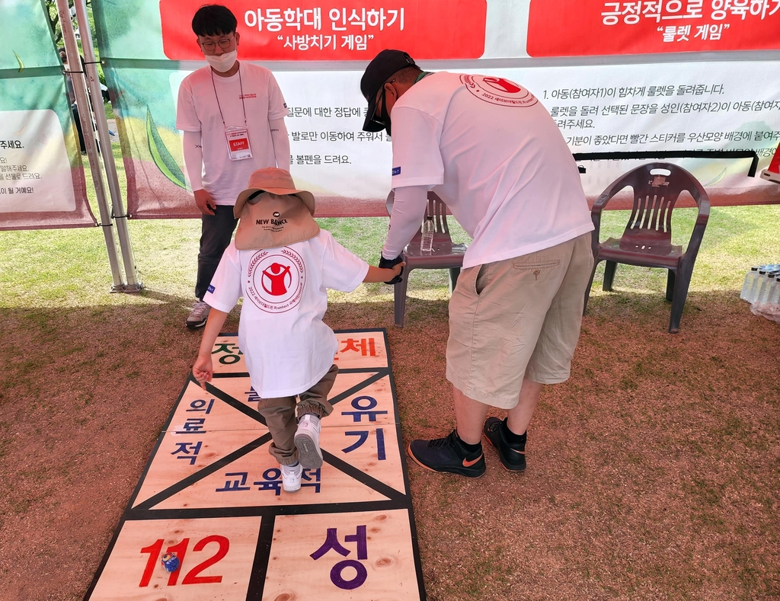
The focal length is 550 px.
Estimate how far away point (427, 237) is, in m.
3.859
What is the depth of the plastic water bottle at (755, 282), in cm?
405.1
